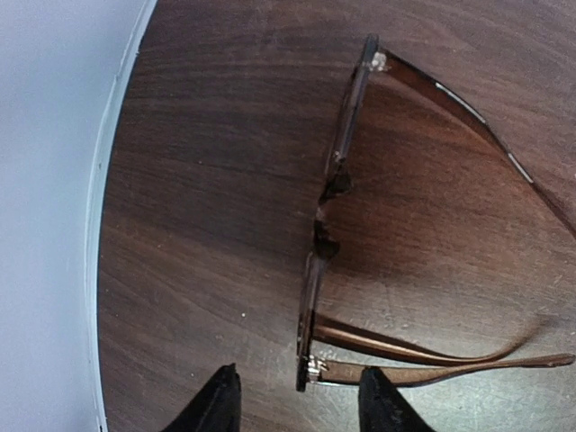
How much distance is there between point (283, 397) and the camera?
156mm

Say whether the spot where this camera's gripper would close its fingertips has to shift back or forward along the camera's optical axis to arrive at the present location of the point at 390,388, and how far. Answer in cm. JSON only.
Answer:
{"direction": "back", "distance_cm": 1.8}

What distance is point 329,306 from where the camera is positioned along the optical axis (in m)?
0.15

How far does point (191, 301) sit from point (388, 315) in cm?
10.8

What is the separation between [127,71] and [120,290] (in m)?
0.15

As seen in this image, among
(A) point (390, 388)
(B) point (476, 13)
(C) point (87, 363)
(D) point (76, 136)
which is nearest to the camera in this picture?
(A) point (390, 388)

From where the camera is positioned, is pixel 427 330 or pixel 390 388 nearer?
pixel 390 388

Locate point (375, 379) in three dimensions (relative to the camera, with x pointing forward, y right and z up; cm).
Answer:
(8.0, 2.4, -4.6)

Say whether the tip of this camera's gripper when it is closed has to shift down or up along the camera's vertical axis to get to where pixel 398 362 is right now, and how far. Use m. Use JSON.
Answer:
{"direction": "down", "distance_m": 0.019}

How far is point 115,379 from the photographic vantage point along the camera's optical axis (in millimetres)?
185

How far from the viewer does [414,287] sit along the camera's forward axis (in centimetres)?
13.8

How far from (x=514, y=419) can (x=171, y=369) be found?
8.79 inches

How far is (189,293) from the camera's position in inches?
6.42

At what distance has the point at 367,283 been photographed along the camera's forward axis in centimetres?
14.2

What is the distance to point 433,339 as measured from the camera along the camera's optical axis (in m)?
0.14

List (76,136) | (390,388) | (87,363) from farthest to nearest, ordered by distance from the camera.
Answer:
(87,363) > (76,136) > (390,388)

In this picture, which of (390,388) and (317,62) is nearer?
(390,388)

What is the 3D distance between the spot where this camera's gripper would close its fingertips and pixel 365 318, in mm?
61

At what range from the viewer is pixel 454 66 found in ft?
0.41

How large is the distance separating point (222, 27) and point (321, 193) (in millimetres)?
115

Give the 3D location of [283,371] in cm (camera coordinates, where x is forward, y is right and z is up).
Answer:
(15.5, -0.7, -8.1)

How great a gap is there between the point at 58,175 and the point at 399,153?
0.682 feet

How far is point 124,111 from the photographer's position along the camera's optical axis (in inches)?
6.53

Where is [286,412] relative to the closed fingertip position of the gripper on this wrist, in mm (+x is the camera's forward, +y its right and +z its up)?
(64, -7, -58)

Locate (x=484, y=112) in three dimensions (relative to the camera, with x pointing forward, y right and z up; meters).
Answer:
(0.124, 0.094, 0.056)

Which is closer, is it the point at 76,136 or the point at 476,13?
the point at 476,13

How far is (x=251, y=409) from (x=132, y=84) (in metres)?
0.22
